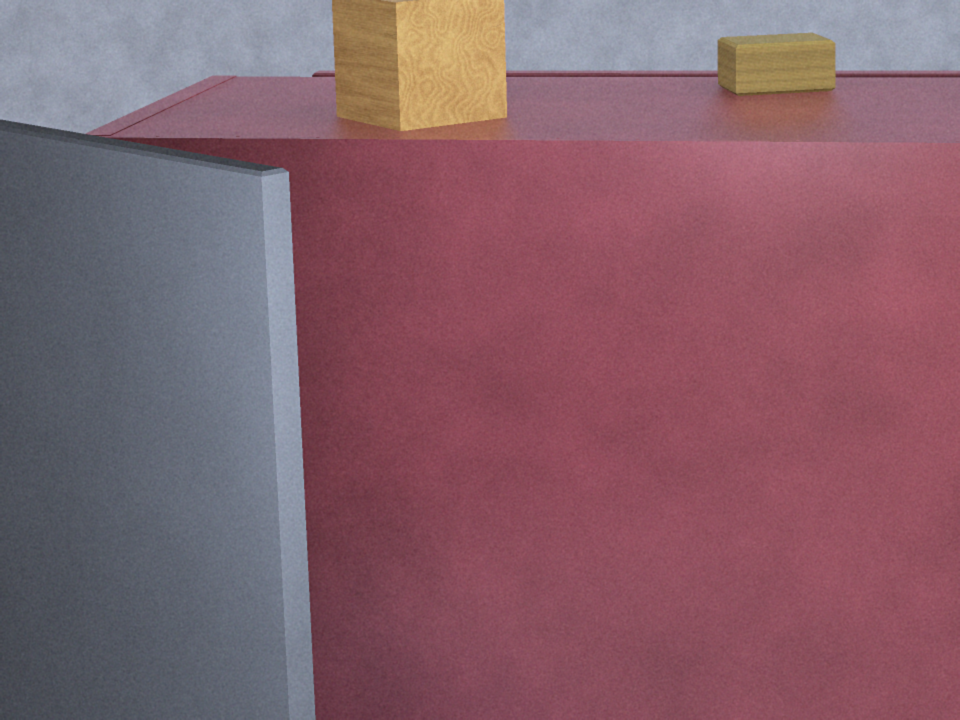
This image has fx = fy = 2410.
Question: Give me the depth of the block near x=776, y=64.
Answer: 107.1 cm

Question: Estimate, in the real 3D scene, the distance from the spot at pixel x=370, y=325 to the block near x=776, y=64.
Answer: 22.2 cm

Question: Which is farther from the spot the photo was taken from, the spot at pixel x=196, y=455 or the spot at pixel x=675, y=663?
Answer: The spot at pixel x=675, y=663

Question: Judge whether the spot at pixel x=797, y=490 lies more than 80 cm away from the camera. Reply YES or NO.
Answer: YES

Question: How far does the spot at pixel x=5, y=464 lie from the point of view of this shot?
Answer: 65.7 cm

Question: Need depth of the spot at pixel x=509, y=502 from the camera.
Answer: 101.6 cm

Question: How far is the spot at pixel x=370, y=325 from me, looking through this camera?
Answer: 100.8 cm

